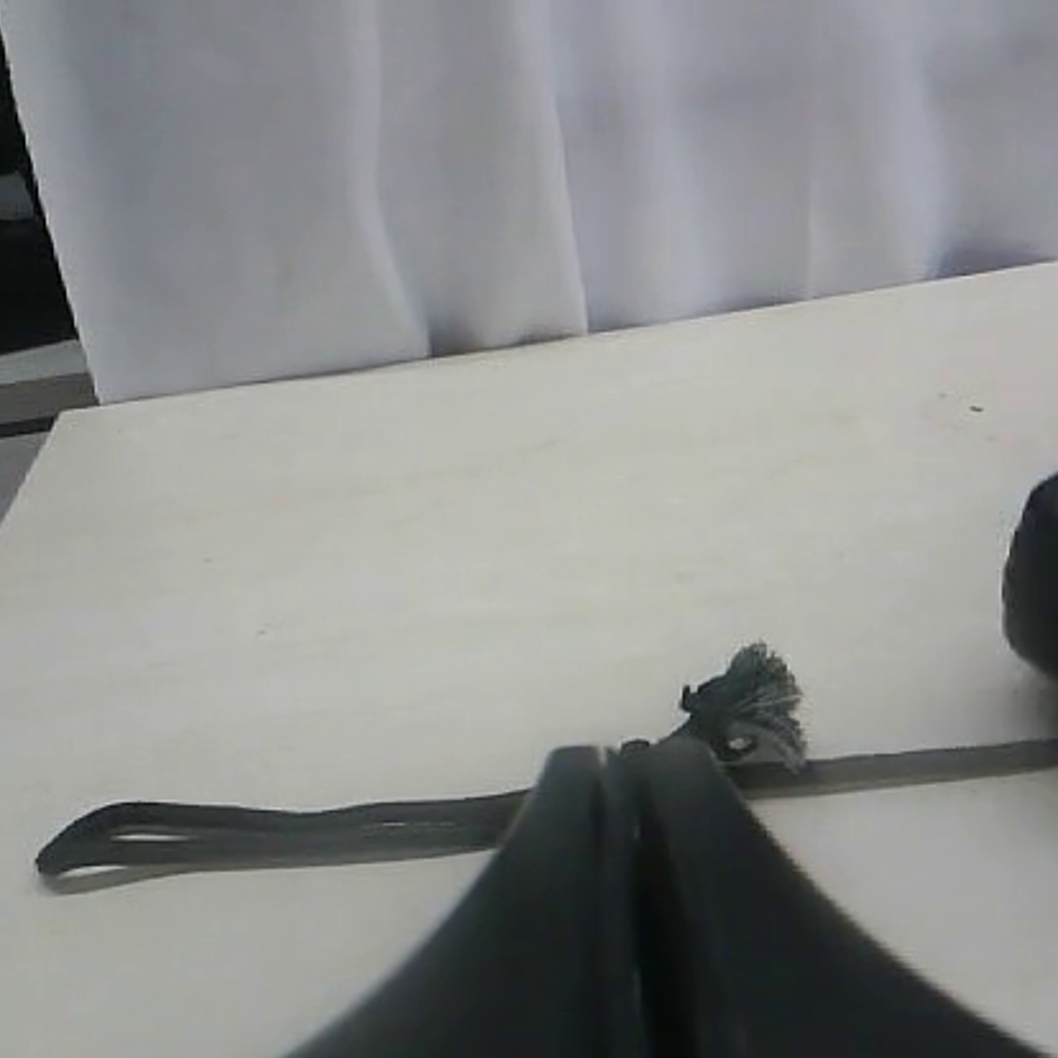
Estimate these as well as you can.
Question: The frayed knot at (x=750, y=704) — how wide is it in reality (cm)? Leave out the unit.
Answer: 3.7

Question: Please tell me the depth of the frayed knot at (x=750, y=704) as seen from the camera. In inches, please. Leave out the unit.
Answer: 15.2

